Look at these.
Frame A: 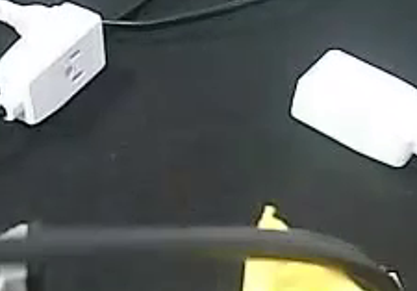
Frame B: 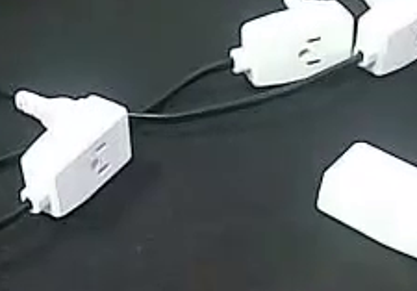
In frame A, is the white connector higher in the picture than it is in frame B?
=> yes
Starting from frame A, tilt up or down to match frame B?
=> up
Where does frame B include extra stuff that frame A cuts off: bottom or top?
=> top
